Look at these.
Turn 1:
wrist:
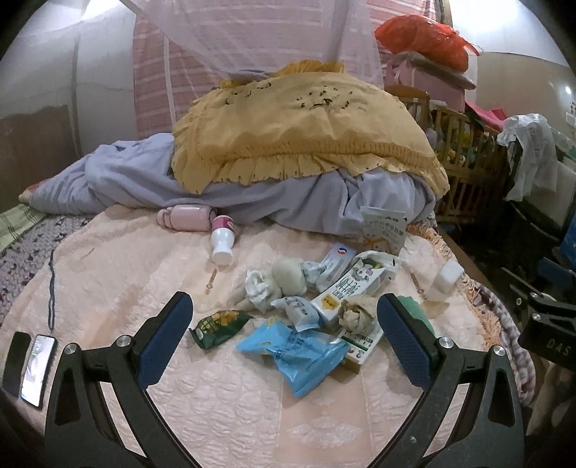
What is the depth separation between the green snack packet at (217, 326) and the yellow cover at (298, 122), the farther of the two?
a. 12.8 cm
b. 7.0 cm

a.

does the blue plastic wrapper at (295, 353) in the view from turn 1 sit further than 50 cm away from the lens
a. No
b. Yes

a.

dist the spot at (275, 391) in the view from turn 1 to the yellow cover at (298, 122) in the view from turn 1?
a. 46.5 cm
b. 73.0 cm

a.

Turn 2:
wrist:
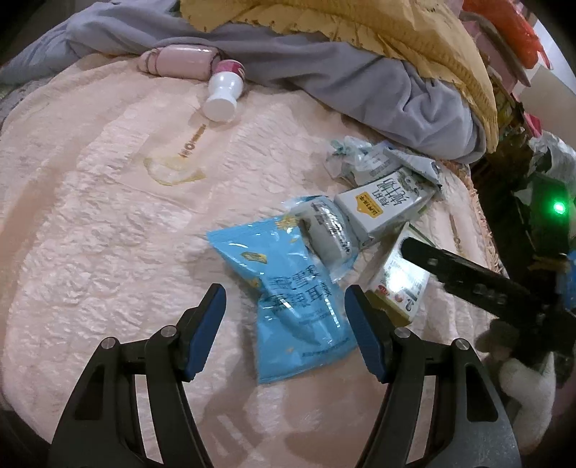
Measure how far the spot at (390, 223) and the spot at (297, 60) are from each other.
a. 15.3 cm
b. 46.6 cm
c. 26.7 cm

c.

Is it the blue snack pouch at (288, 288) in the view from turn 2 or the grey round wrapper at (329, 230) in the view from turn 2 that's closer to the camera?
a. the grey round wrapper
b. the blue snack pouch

b.

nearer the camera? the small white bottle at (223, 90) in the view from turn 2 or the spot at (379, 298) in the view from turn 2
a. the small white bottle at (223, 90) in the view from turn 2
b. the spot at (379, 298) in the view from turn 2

b.

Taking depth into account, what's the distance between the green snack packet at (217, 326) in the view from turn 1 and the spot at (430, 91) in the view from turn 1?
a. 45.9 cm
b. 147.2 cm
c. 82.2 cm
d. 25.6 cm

b.

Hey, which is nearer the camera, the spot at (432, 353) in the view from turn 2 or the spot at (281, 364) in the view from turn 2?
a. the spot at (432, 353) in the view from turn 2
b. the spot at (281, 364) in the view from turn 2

a.

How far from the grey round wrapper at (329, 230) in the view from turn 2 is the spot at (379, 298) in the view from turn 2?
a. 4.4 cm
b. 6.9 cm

b.

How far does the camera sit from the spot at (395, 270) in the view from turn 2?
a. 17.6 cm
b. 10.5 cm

a.

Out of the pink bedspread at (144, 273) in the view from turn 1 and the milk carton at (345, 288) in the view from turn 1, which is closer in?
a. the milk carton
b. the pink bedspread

a.

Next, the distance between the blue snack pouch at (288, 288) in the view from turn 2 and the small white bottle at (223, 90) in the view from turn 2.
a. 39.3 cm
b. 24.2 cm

b.

